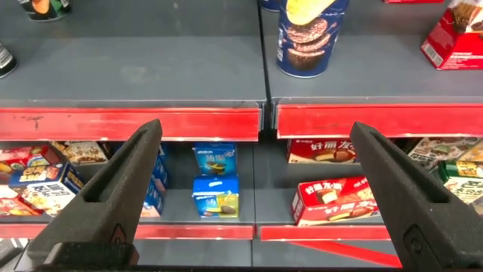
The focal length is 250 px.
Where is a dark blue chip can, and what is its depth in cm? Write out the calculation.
Location: (306, 38)
Edges: (279, 36), (337, 39)
Apparent size = sqrt((337 - 279)**2 + (39 - 36)**2) = 58 px
True size ~ 6.3 cm
Depth = focal length * true size / apparent size = 250 * 6.3 / 58 = 27.2 cm
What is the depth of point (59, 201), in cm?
56.7
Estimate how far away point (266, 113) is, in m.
0.294
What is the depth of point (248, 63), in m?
0.320
